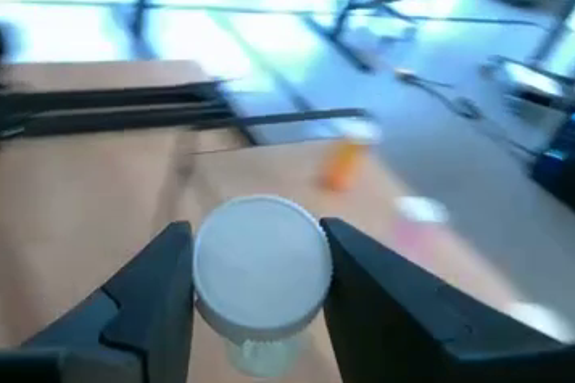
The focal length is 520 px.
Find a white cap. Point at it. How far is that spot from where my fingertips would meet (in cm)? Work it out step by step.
Where the fingertips would meet: pixel (262, 240), depth ≈ 10.9 cm
White cap: pixel (260, 242), depth ≈ 9.6 cm
Forward = object depth − fingertip depth = 9.6 − 10.9 = -1.3 cm
Right of the fingertips ≈ -0.2 cm
Down from the fingertips ≈ -0.2 cm
Straight-line distance = √(forward² + right² + down²) = √((-1.3)² + (-0.2)² + (-0.2)²) = 1.3 cm
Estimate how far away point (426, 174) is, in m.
2.44
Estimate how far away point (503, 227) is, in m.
2.24
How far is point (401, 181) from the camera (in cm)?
235.1
